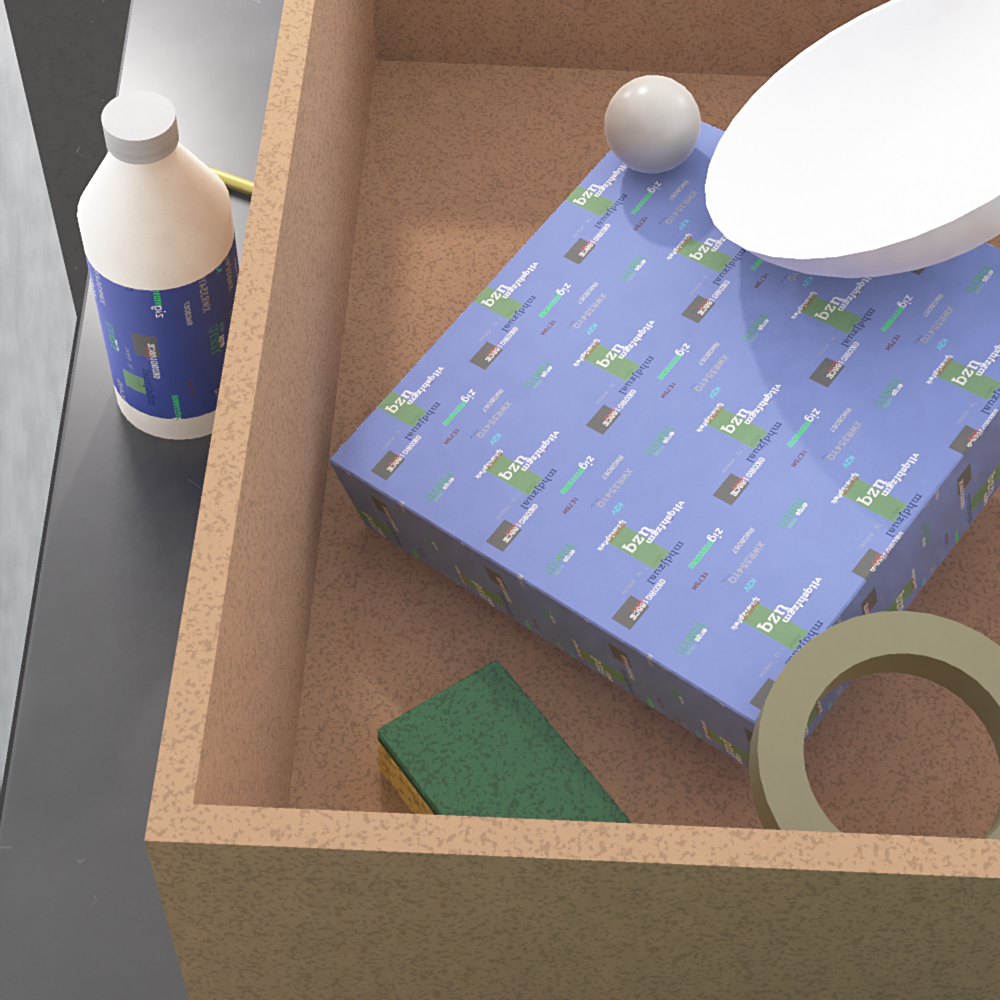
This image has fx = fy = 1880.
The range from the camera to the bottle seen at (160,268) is 791 mm.
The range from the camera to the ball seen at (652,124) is 814 mm.
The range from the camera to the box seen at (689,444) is 765 mm.
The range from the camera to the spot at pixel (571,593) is 740 mm.
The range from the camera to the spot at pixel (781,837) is 521 mm.
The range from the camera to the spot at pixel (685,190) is 839 mm.
